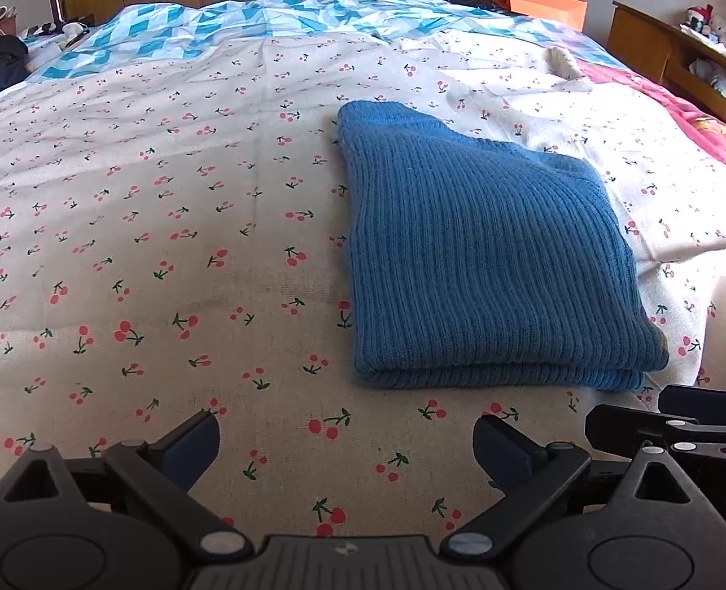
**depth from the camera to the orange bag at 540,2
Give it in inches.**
37 inches

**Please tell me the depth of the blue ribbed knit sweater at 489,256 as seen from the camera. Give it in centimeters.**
21 centimeters

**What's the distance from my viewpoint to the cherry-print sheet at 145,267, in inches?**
9 inches

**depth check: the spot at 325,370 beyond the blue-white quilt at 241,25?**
no

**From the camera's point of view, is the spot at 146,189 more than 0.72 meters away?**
no

